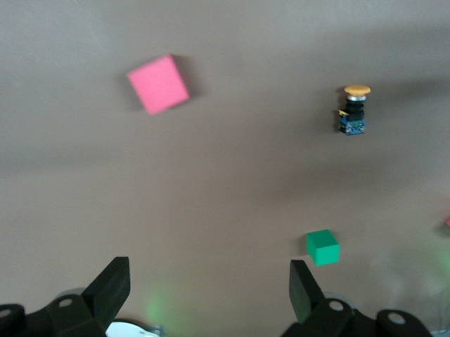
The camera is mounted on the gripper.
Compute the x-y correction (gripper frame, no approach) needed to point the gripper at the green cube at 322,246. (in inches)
Move the gripper 8.0 in to the right and 4.9 in down.
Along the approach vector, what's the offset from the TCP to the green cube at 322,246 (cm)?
The green cube at 322,246 is 38.0 cm ahead.
